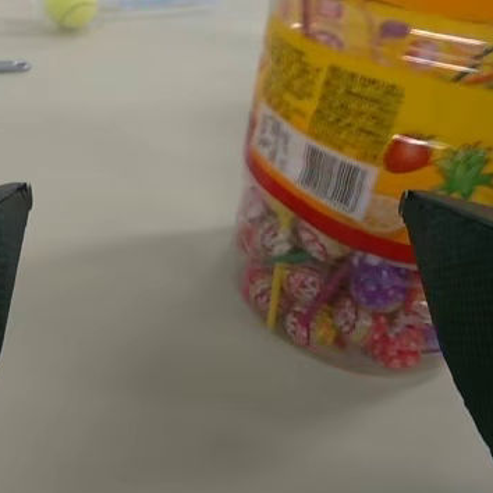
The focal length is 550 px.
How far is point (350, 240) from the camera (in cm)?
19.5
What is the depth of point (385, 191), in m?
0.18
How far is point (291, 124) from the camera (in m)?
0.20
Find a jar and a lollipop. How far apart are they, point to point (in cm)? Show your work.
Jar: pixel (443, 49), depth ≈ 16.0 cm
Lollipop: pixel (379, 284), depth ≈ 20.2 cm
Gap across the image ≈ 7.8 cm
Depth gap = 20.2 − 16.0 = 4.2 cm
Straight-line distance = √(gap across the image² + depth gap²) = √(7.8² + 4.2²) = 8.9 cm
